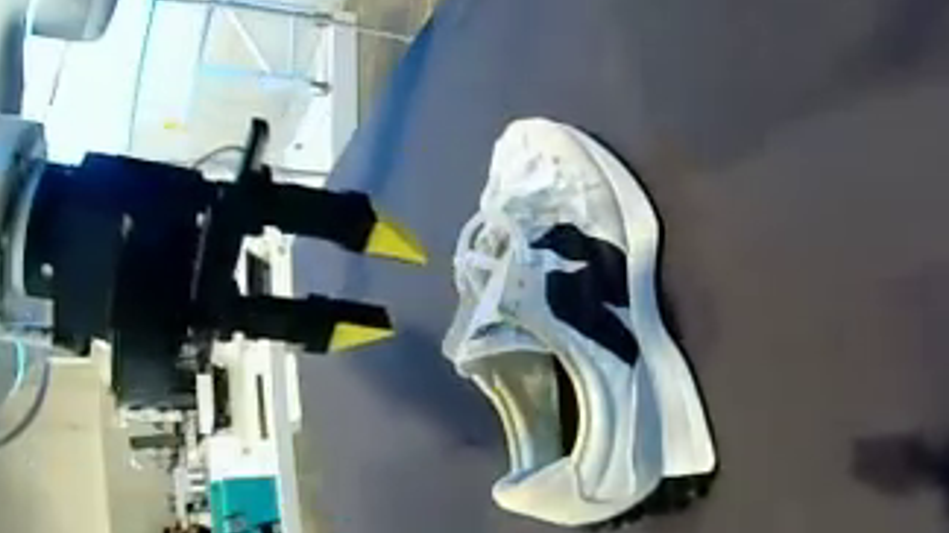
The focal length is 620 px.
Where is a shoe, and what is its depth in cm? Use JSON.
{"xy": [560, 338], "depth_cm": 33.2}
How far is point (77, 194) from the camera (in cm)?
20.2
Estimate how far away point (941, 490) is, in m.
0.24
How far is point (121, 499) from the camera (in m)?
5.56
